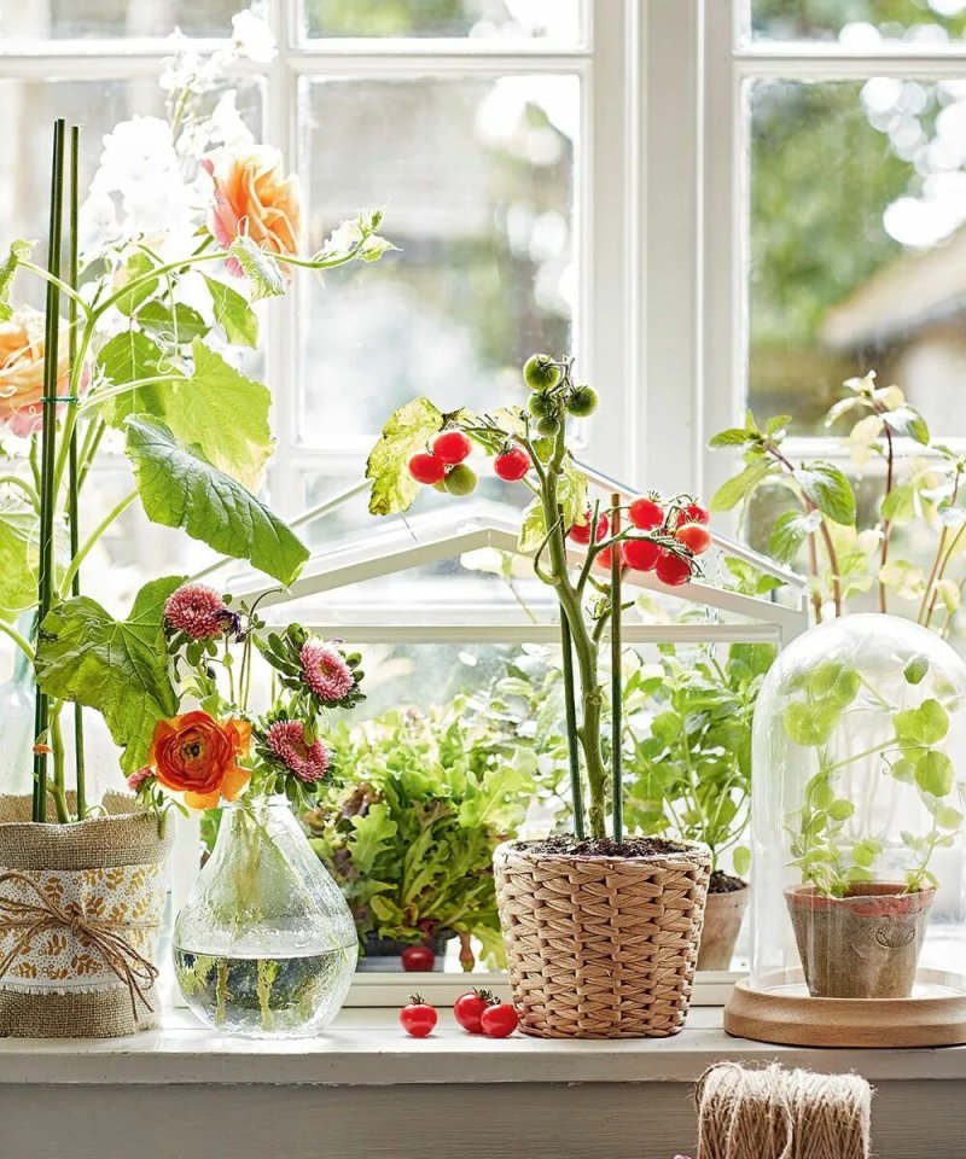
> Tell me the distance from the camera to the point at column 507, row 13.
I'd estimate 1.91 metres.
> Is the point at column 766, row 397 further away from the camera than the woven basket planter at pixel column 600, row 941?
Yes.
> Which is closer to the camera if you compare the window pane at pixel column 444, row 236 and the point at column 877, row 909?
Going with the point at column 877, row 909.
